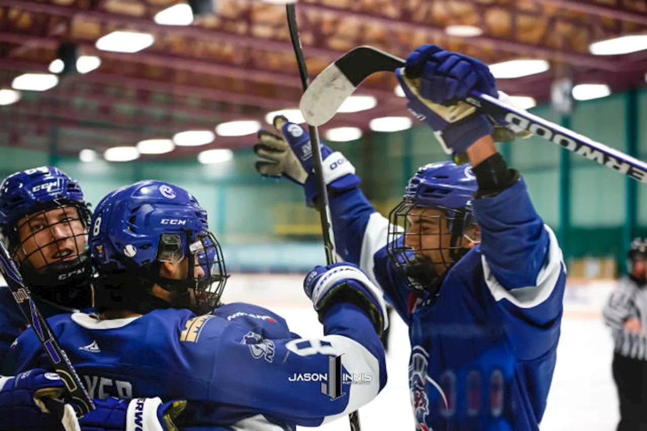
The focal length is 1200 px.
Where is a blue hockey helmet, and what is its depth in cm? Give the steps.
Location: (152, 243)
Edges: (99, 203), (217, 301)
Size in the image = √((217 - 99)² + (301 - 203)²) = 153 px
Physical size ≈ 33.6 cm
Depth = focal length · physical size / size in the image = 1200 · 33.6 / 153 = 263.5 cm
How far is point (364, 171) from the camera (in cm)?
331.5
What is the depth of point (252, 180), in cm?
335.2
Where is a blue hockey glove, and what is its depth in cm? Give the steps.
Location: (300, 159)
Edges: (259, 139), (358, 184)
Size in the image = √((358 - 259)² + (184 - 139)²) = 109 px
Physical size ≈ 29.7 cm
Depth = focal length · physical size / size in the image = 1200 · 29.7 / 109 = 327.0 cm
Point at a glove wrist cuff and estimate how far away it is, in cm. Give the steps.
Location: (332, 176)
Edges: (305, 193), (352, 163)
Size in the image = √((352 - 305)² + (193 - 163)²) = 56 px
Physical size ≈ 14.9 cm
Depth = focal length · physical size / size in the image = 1200 · 14.9 / 56 = 319.3 cm
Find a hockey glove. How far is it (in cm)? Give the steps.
Location: (446, 94)
Edges: (410, 53), (496, 140)
Size in the image = √((496 - 410)² + (140 - 53)²) = 122 px
Physical size ≈ 25.0 cm
Depth = focal length · physical size / size in the image = 1200 · 25.0 / 122 = 245.9 cm
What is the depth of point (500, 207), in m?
2.451
